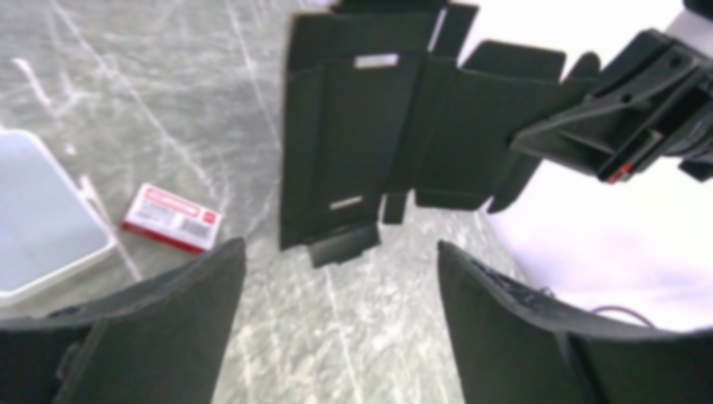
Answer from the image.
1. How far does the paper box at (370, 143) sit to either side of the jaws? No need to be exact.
right: 15 mm
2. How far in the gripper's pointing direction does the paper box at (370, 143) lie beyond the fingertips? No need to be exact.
112 mm
